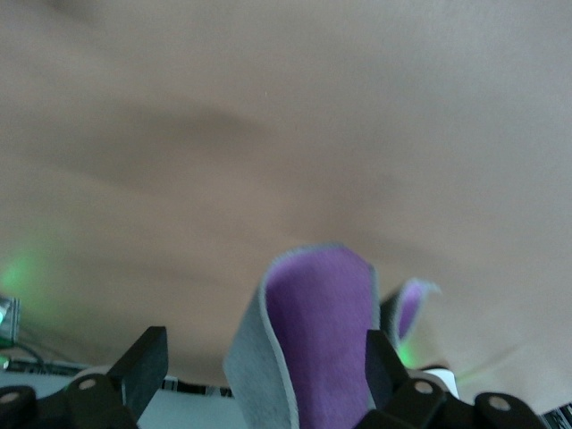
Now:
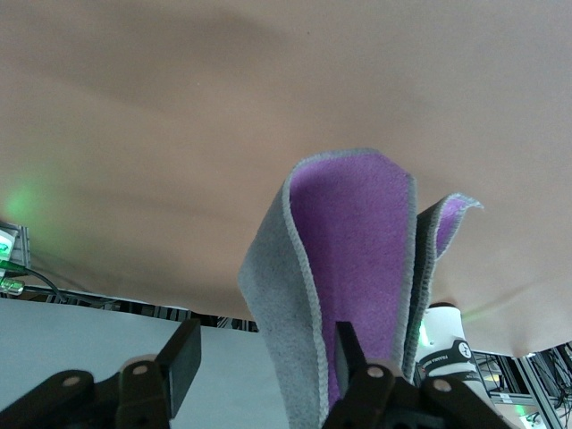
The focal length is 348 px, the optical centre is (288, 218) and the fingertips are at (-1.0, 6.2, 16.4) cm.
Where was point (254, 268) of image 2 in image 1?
[237, 359]
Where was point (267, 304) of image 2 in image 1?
[250, 396]
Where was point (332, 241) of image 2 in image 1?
[307, 330]
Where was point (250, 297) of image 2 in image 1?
[235, 387]
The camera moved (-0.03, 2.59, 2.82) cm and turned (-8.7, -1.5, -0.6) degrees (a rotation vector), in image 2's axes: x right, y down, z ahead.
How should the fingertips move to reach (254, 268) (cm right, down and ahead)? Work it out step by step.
Match in image 1: (237, 359)
Lens distortion: small
With the camera's turn undone = (237, 359) rotated by (8.7, 1.5, 0.6) degrees = (247, 300)
Shift in y = 300 - 268 = 32 px
Pixels from centre = 300 - 218 = 82 px
Depth = (focal length * move down - pixels from centre * move ahead) / shift = (348 * 2.59 - 82 * 2.82) / 32 = (901.32 - 231.24) / 32 = 670.08 / 32 = 20.9 cm
Right of the camera = (x - centre x) * depth / focal length = (254 - 288) * 20.9 / 348 = -2.0 cm
Down from the camera = (y - centre y) * depth / focal length = (268 - 218) * 20.9 / 348 = 3.0 cm
From the fingertips = (right, down, depth) - fingertips = (-2.0, 3.0, 20.9) - (-1.0, 6.2, 16.4) = (-1.0, -3.2, 4.5) cm
Would the fingertips close on that exact spot? no
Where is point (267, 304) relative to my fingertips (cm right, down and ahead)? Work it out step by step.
Match in image 1: (250, 396)
Lens distortion: small
With the camera's turn undone = (250, 396) rotated by (8.7, 1.5, 0.6) degrees = (260, 333)
Shift in y = 333 - 304 = 29 px
Pixels from centre = 333 - 218 = 115 px
Depth = (focal length * move down - pixels from centre * move ahead) / shift = (348 * 2.59 - 115 * 2.82) / 29 = (901.32 - 324.3) / 29 = 577.02 / 29 = 19.9 cm
Right of the camera = (x - centre x) * depth / focal length = (267 - 288) * 19.9 / 348 = -1.2 cm
Down from the camera = (y - centre y) * depth / focal length = (304 - 218) * 19.9 / 348 = 4.9 cm
From the fingertips = (right, down, depth) - fingertips = (-1.2, 4.9, 19.9) - (-1.0, 6.2, 16.4) = (-0.2, -1.3, 3.5) cm
Would the fingertips close on that exact spot? no
